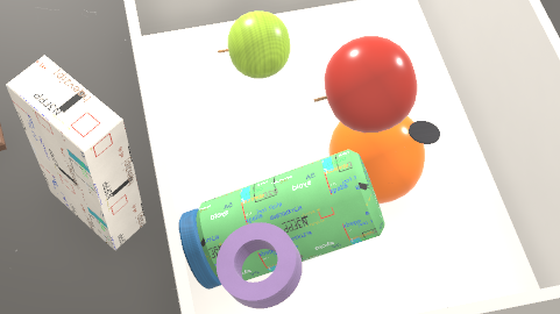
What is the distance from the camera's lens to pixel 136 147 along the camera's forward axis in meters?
0.72

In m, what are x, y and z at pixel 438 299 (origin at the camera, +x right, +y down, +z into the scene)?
(0.129, 0.117, 0.659)

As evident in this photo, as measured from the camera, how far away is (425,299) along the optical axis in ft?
2.16

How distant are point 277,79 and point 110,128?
0.846 feet

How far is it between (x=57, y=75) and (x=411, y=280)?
32.9cm

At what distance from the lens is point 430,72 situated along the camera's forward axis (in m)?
0.78

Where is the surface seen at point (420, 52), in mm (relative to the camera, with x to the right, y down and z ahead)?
(136, -101, 792)

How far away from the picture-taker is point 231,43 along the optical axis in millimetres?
733

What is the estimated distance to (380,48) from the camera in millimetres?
596

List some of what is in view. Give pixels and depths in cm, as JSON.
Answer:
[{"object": "box", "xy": [79, 150], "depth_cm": 53.6}, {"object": "coin", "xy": [424, 131], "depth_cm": 64.8}, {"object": "jar", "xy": [290, 204], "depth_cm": 58.7}]

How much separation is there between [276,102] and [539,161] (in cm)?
24.3

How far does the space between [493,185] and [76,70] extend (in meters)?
0.40

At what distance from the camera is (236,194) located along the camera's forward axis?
61.1 cm

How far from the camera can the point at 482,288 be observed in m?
0.67

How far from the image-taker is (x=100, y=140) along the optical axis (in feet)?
1.77
